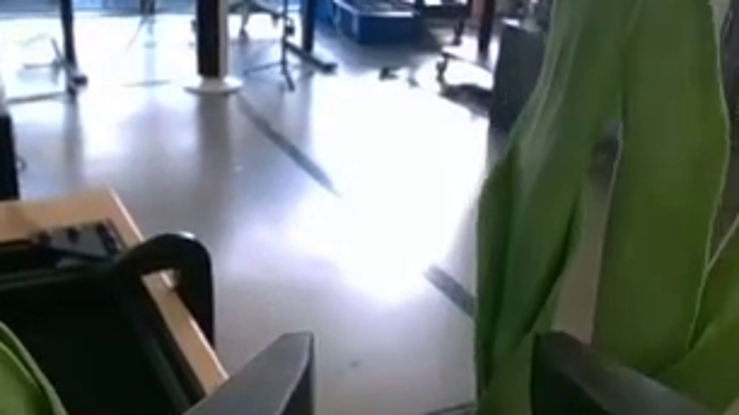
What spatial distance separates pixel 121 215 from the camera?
631 millimetres

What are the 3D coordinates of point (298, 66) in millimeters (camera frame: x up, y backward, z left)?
(763, -4295, 386)

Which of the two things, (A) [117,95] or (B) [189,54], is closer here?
(A) [117,95]

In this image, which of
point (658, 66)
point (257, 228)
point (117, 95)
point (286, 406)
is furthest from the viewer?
point (117, 95)

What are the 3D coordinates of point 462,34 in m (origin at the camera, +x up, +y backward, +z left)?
(1.041, -4.798, -0.561)

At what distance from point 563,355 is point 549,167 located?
32 millimetres

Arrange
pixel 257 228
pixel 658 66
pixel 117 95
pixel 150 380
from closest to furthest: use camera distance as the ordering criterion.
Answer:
pixel 658 66
pixel 150 380
pixel 257 228
pixel 117 95

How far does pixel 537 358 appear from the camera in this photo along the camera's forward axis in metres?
0.103

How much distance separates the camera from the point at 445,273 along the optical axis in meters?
2.331

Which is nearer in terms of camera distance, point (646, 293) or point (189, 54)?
point (646, 293)

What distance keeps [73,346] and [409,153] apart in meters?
2.784

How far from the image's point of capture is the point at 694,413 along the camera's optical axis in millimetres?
78

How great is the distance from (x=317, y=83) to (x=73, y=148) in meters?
1.375

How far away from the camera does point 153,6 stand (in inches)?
174.56

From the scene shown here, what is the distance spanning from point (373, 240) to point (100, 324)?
2013 mm

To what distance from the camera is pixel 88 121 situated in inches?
131.44

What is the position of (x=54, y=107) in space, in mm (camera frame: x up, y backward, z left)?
(446, -3507, 1403)

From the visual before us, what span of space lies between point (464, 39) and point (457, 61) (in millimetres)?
433

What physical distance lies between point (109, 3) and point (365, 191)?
2.329 m

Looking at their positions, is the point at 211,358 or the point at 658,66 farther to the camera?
the point at 211,358

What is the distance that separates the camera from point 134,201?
2.664 metres

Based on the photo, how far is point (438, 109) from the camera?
3774mm

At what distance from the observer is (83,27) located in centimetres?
424.6
